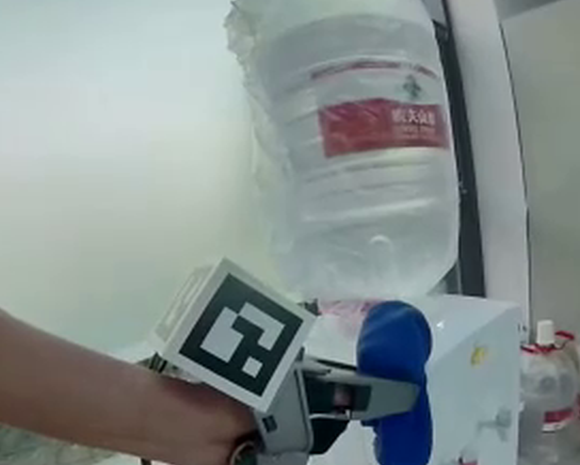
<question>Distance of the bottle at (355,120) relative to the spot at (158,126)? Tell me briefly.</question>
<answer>Somewhere around 71.5 centimeters.</answer>
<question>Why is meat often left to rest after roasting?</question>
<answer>Resting lets the juices redistribute, so the meat stays moist when it is cut.</answer>
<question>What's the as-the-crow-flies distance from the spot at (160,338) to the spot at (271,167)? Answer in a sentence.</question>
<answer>The distance is about 26.9 centimeters.</answer>
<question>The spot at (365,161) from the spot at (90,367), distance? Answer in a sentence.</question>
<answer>That's roughly 30.0 centimeters.</answer>
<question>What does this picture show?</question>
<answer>It shows an arm with a grey gripper holding a blue object in front of a white water dispenser topped with a big clear bottle.</answer>
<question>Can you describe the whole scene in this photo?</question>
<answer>A large clear water bottle with a red label stands upside down on a white water dispenser. In front of it, an arm reaches in from the left with a grey gripper holding something blue, and a cube with a black-and-white square marker is attached near the wrist. More clear plastic bottles can be seen at the right edge, and the wall behind is pale.</answer>
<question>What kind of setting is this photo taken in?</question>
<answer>Indoors, beside a pale wall</answer>
